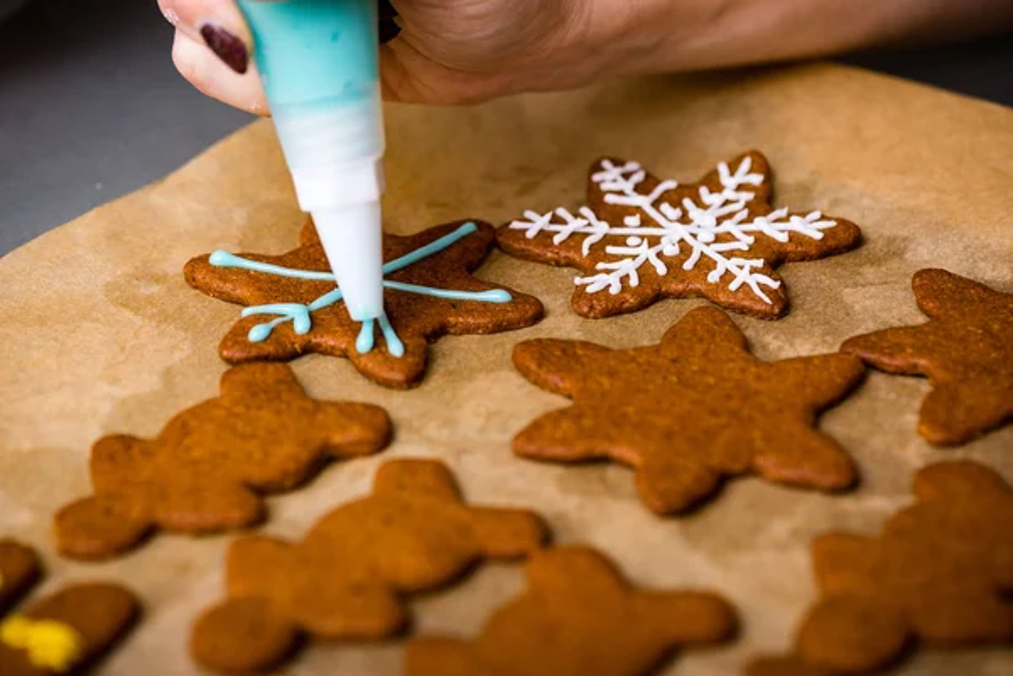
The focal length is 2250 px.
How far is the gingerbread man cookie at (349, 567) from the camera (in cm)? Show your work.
Edges: (203, 668), (510, 508)
Physical span ≈ 6.8 cm
Span in pixels = sqrt((510 - 203)^2 + (668 - 508)^2) = 346 px
Distance from the camera = focal length * physical span / span in pixels = 2250 * 6.8 / 346 = 44.2 cm
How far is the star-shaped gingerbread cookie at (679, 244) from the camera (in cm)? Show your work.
Edges: (495, 233), (860, 233)
Physical span ≈ 8.7 cm
Span in pixels = 860 - 495 = 365 px
Distance from the camera = focal length * physical span / span in pixels = 2250 * 8.7 / 365 = 53.6 cm
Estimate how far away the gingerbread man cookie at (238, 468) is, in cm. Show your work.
Edges: (72, 559), (364, 403)
Physical span ≈ 6.9 cm
Span in pixels = sqrt((364 - 72)^2 + (559 - 403)^2) = 331 px
Distance from the camera = focal length * physical span / span in pixels = 2250 * 6.9 / 331 = 46.9 cm
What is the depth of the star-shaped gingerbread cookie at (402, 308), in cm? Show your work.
Edges: (209, 295), (532, 295)
Physical span ≈ 7.4 cm
Span in pixels = 532 - 209 = 323 px
Distance from the camera = focal length * physical span / span in pixels = 2250 * 7.4 / 323 = 51.5 cm
